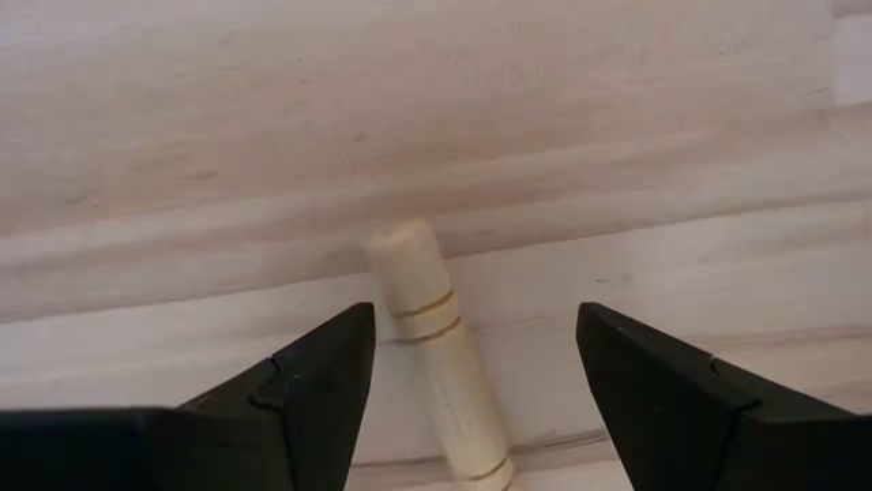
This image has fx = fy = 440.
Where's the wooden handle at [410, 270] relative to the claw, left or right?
Left!
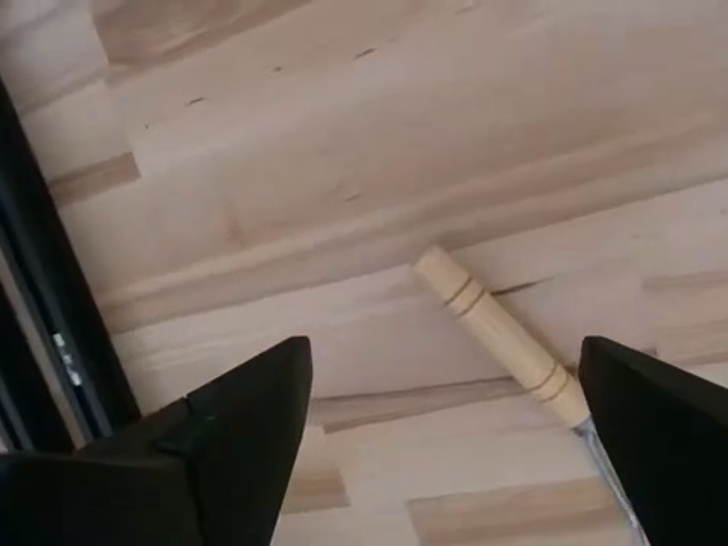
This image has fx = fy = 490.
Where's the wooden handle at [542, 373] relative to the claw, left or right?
Right!
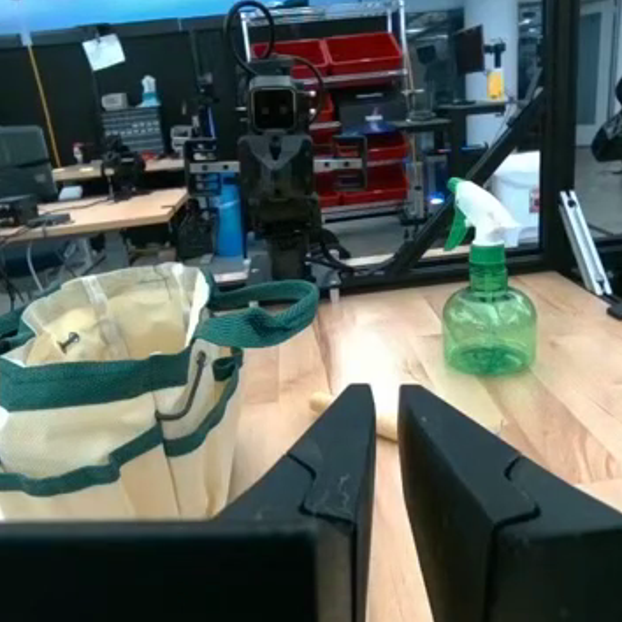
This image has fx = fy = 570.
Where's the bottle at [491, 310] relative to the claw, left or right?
Right!
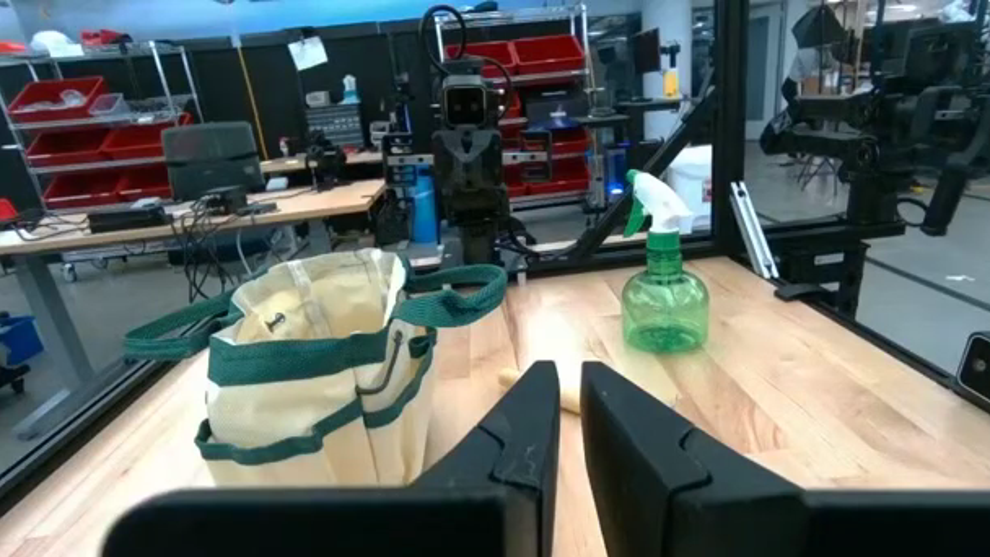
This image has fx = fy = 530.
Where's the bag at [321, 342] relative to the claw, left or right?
Left!
